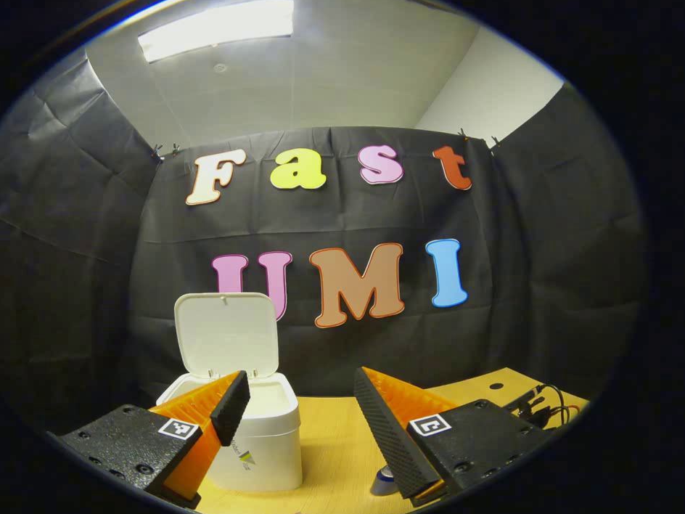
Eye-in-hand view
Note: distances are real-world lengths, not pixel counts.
Judging from the image, how far is pixel (400, 358) from pixel (311, 255)? Round it. Spell it out.
fifty-one centimetres
Judging from the image, how far is pixel (289, 223) from pixel (480, 366)? Round it. Spell it out.
ninety-eight centimetres
Judging from the image, how far is pixel (452, 206) from pixel (369, 303)? Round it. Spell it out.
fifty-four centimetres
Compute the depth of pixel (299, 236) in camera coordinates. Round it. Spell it out.
seventy-nine centimetres
Estimate the distance between the camera and pixel (369, 303). Round it. Spell it out.
seventy-five centimetres
What's nearer the camera in this picture, pixel (400, 358) or pixel (452, 206)?
pixel (400, 358)
How far is pixel (311, 255) from where the picture was taken? Round it. Spell it out.
seventy-seven centimetres
From this vantage point, how far off is pixel (480, 366)? Round it. Spell it out.
sixty-nine centimetres
